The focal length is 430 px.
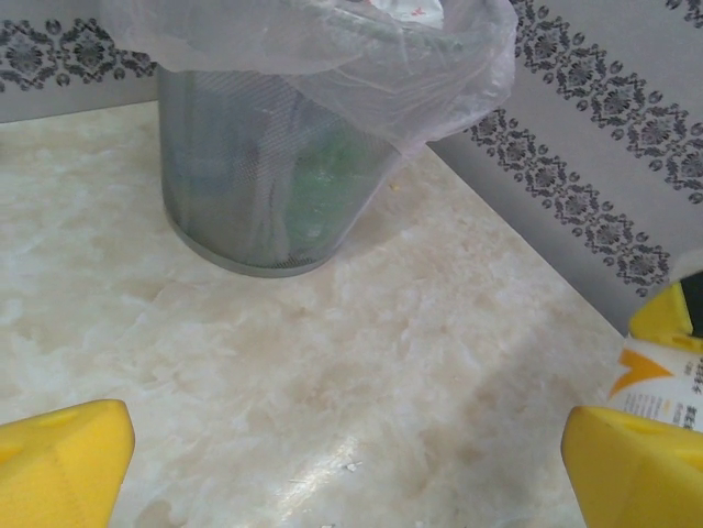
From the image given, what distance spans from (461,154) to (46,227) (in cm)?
58.9

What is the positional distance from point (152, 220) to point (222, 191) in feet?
0.420

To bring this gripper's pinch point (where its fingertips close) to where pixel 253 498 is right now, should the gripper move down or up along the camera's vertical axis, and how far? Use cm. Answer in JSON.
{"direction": "down", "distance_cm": 14.3}

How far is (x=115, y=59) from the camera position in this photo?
0.479 m

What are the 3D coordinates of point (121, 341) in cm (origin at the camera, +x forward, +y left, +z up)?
(36.3, 18.9, -6.2)

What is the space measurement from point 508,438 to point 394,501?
5.81 inches

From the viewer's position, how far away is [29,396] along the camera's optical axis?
0.317 meters

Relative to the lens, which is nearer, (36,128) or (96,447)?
(96,447)

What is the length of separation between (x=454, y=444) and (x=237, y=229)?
0.289 metres

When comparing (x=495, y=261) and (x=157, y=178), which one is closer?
(x=157, y=178)

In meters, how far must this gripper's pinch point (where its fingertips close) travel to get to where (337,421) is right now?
0.312

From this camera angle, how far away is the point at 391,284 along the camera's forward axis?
1.666 feet

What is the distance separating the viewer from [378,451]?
385 mm

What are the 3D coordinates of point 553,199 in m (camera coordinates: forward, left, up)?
(0.644, -0.313, 0.102)

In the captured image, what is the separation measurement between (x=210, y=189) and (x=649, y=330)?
33.4cm

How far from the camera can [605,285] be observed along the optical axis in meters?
0.631

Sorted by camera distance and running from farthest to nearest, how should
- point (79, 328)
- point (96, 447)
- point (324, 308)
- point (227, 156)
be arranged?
1. point (324, 308)
2. point (79, 328)
3. point (227, 156)
4. point (96, 447)

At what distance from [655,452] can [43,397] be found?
37.9 centimetres

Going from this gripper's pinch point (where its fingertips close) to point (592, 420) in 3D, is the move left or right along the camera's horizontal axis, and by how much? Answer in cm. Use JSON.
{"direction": "right", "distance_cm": 4.8}

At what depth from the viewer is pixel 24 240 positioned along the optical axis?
38.5 cm

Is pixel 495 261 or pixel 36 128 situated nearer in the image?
pixel 36 128

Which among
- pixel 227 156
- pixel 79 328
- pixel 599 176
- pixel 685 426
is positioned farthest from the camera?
pixel 599 176

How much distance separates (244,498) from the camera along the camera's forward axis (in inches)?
12.90

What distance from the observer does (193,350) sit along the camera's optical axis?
0.381 meters

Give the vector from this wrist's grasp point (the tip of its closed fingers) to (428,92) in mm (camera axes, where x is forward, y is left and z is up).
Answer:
(172, -51, 142)

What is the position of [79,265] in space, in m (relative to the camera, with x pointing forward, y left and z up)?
(0.389, 0.240, 0.002)

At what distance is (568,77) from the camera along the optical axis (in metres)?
0.568
